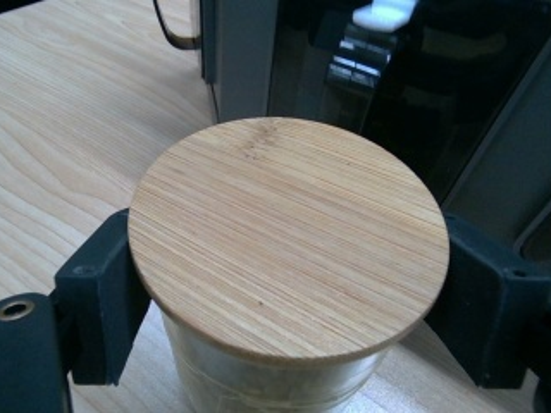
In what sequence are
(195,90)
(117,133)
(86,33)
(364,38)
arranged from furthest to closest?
(86,33), (195,90), (117,133), (364,38)

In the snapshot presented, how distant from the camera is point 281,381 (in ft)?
0.205

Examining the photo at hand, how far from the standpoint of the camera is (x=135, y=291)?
0.077 meters

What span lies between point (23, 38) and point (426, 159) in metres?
0.359

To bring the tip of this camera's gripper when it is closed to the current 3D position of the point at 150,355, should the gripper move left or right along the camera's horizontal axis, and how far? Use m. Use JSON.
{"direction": "left", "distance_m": 0.051}

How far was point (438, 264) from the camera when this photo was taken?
6.3 cm

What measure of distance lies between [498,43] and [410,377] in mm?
124

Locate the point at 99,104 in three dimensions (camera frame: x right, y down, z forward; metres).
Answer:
(-0.128, -0.074, 0.260)

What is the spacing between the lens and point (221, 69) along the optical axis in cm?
17.2

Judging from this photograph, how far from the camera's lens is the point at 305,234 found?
6.4cm

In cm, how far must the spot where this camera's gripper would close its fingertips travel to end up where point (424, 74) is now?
7.1

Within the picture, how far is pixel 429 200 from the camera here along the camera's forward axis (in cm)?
7.3

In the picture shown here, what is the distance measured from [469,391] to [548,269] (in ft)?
0.188

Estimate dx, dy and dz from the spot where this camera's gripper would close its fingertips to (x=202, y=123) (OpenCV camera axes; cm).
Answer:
(-5.1, -6.6, 14.3)

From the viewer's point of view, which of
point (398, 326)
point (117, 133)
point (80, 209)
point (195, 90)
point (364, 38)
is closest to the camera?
point (398, 326)

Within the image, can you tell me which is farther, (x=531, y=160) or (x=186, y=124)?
(x=186, y=124)

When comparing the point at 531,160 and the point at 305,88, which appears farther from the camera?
the point at 305,88

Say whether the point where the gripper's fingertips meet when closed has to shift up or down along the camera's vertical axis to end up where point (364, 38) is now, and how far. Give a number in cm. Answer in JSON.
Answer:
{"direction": "up", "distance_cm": 5.6}

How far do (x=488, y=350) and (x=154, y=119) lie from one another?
0.236 m

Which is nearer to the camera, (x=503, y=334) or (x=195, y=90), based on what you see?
(x=503, y=334)

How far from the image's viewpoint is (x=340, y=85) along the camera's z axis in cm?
11.4

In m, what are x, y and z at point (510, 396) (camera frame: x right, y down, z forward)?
(0.088, 0.072, 0.147)

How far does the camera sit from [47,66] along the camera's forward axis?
0.289 meters

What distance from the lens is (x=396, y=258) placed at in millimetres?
63

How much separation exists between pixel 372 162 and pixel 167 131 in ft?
0.642

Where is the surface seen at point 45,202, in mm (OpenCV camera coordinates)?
(-127, -2, 195)
